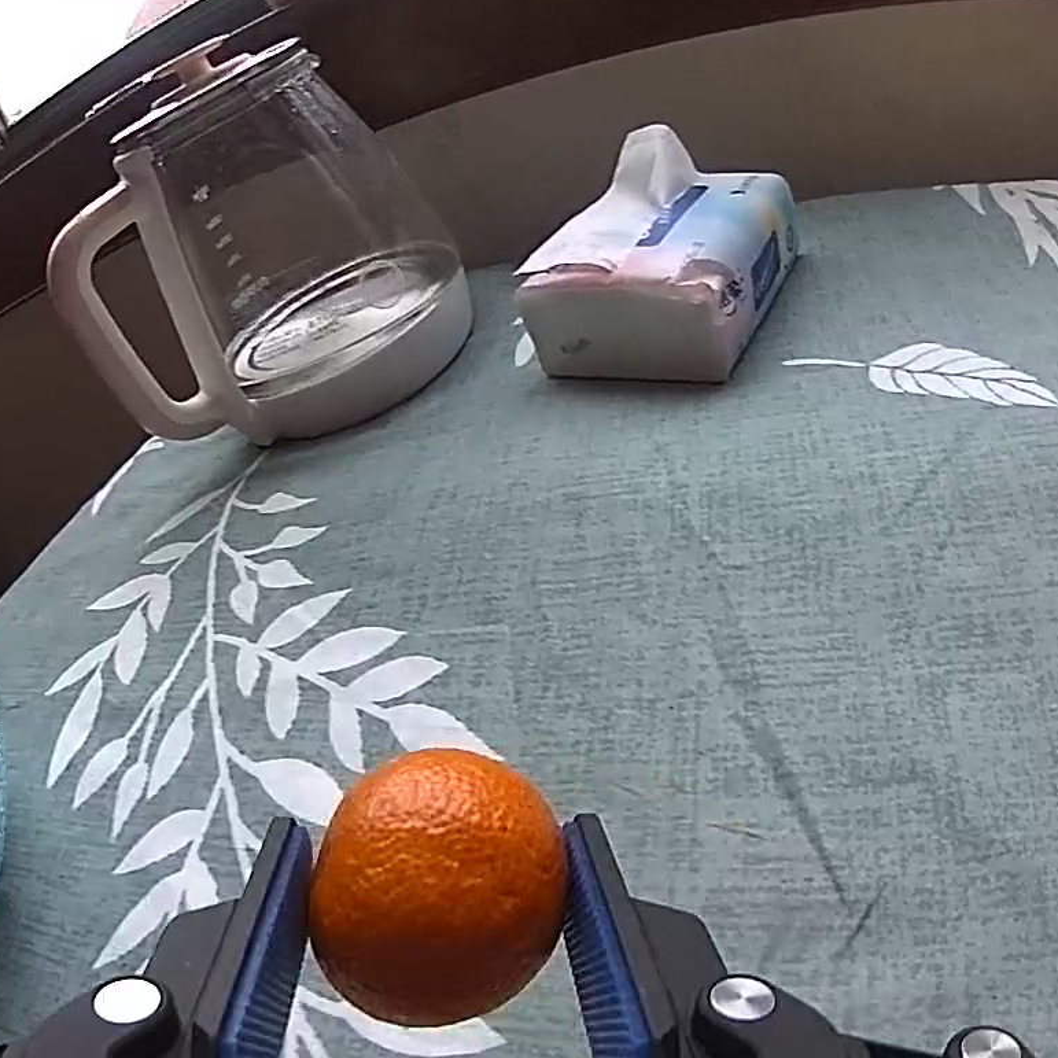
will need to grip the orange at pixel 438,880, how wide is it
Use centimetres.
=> Around 3.4 cm.
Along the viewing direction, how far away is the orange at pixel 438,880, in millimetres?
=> Around 102 mm.
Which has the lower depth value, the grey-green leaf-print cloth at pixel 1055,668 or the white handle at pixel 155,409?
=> The grey-green leaf-print cloth.
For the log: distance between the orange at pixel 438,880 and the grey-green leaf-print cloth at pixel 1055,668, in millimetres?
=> Around 168 mm.
